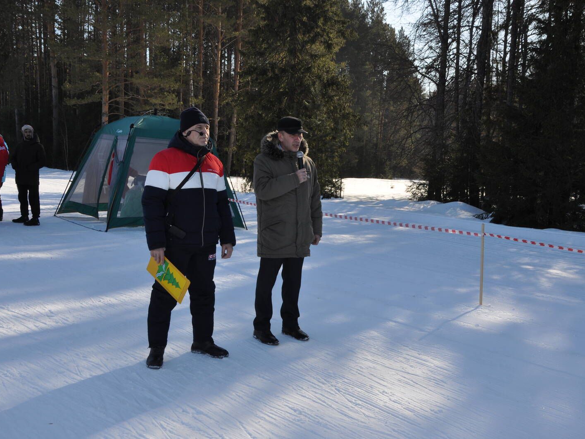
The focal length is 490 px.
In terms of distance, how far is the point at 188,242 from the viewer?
11.3 ft

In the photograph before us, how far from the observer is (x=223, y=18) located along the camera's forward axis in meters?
23.2

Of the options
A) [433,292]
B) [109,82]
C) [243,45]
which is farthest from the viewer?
[109,82]

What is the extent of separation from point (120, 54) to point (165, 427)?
2548cm

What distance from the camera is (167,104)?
83.4ft

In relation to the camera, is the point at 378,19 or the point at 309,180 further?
the point at 378,19

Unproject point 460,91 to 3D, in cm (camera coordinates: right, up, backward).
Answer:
(547, 414, -1602)

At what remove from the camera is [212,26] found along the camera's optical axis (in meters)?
29.1

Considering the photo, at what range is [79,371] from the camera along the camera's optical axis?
3.45m

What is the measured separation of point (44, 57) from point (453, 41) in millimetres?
41529

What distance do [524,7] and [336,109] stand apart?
6475mm

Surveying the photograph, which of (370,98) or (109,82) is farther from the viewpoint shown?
(370,98)

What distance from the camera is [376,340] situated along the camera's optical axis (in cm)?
421

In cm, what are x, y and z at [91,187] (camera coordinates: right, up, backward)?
(-410, 65, -1012)

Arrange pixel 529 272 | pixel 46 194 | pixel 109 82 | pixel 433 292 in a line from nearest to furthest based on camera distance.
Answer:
pixel 433 292, pixel 529 272, pixel 46 194, pixel 109 82

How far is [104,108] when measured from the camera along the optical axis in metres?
24.4

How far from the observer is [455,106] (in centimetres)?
1633

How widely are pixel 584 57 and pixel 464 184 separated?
17.5ft

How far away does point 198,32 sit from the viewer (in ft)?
100.0

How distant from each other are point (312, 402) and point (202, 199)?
156 centimetres

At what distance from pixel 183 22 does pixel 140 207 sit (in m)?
17.6

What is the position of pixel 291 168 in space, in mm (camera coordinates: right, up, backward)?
(-11, 407, -3948)
